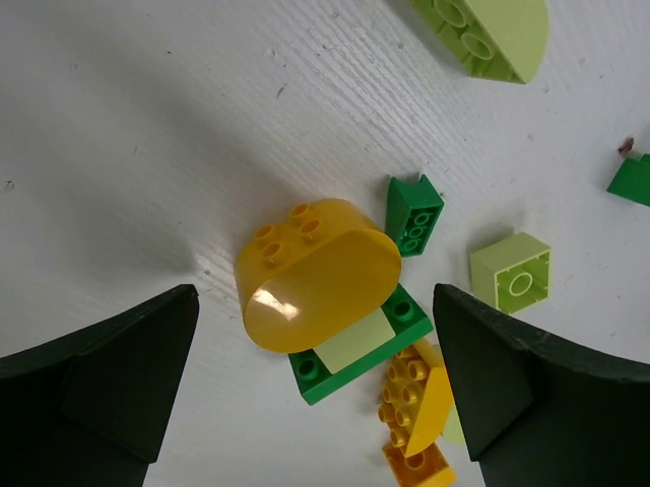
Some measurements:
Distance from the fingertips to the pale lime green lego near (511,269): 10 cm.
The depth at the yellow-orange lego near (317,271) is 14 cm.
